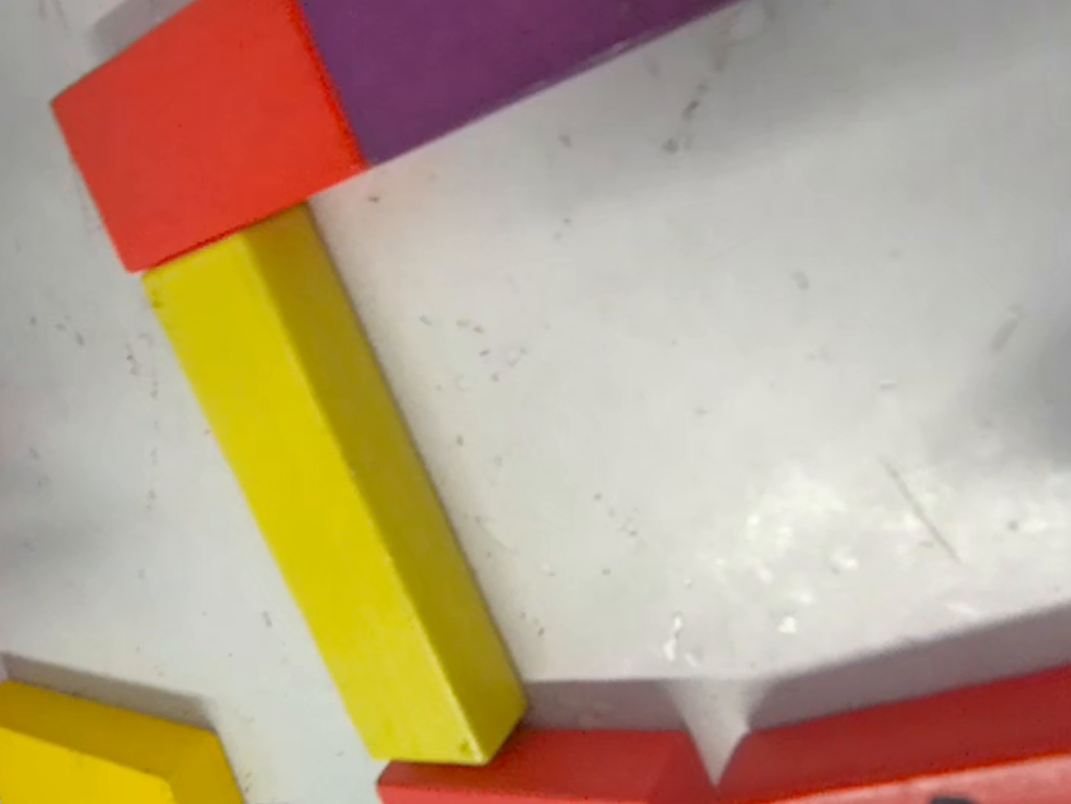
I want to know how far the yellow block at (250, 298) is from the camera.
I'd estimate 15.4 cm.

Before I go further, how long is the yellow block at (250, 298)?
I make the yellow block at (250, 298) about 8.8 cm.

